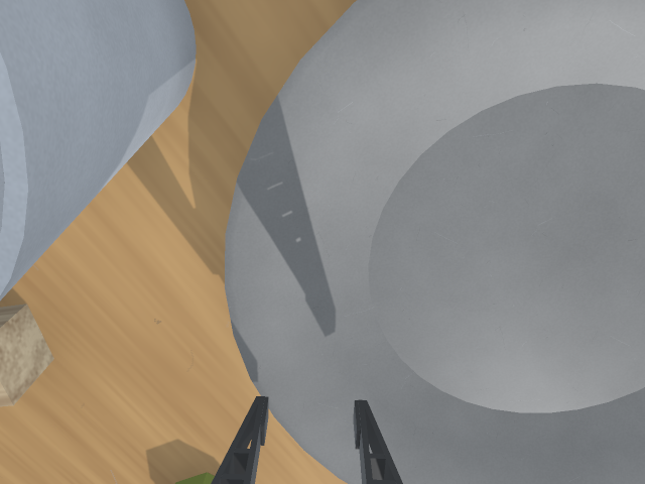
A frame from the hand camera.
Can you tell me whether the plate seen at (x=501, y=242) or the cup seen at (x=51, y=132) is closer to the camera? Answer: the cup
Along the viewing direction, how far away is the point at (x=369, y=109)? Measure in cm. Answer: 14.8 cm
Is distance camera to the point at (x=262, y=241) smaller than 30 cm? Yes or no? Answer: yes
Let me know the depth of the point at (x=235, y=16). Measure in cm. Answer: 15.3 cm
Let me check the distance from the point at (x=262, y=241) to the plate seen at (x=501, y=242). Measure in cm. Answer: 8.1 cm
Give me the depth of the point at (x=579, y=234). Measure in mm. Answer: 170 mm
